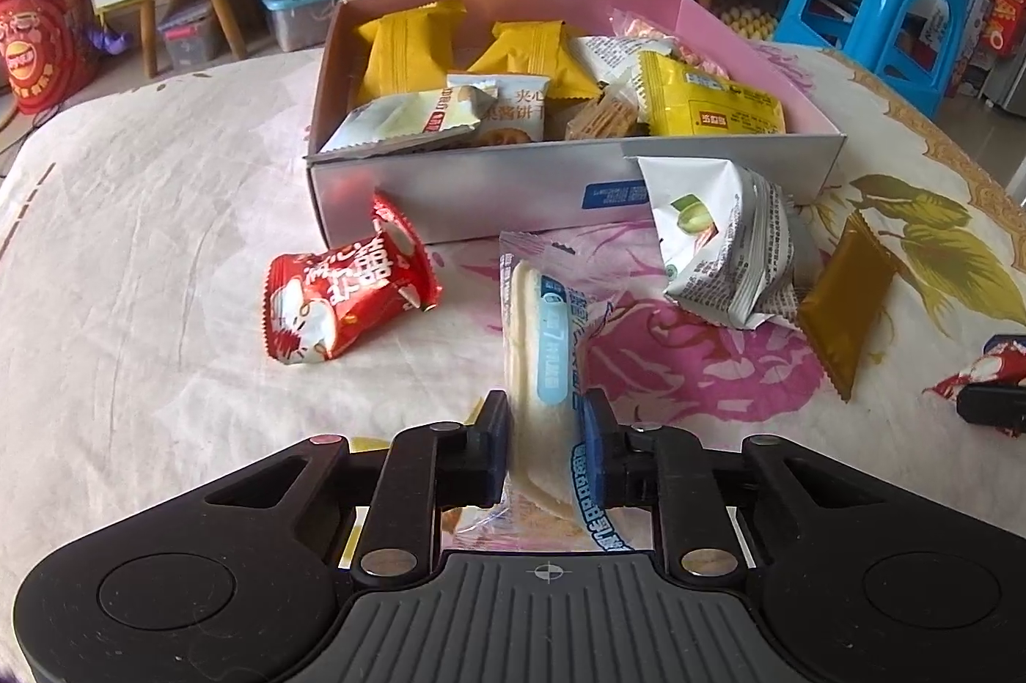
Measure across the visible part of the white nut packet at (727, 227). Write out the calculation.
Actual size ~ 6.6 cm
Opposite edges: (713, 157), (748, 329)
Size in pixels = sqrt((748 - 713)**2 + (329 - 157)**2) = 176 px
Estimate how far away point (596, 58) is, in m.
0.281
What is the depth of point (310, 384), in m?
0.179
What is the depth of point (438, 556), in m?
0.064
